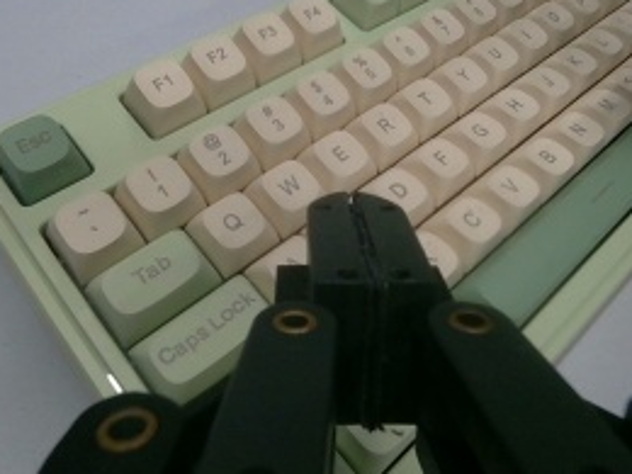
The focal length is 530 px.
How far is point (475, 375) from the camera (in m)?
0.060
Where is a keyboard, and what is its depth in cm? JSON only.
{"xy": [438, 86], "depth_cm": 16.9}
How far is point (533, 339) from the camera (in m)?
0.131
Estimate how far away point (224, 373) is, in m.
0.116
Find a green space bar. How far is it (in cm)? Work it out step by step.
Pixel: (523, 271)
Opposite edges: (560, 189), (605, 237)
Apparent size = sqrt((605 - 560)**2 + (237 - 189)**2) = 66 px
Actual size ~ 1.8 cm
Depth = focal length * actual size / apparent size = 530 * 1.8 / 66 = 14.5 cm
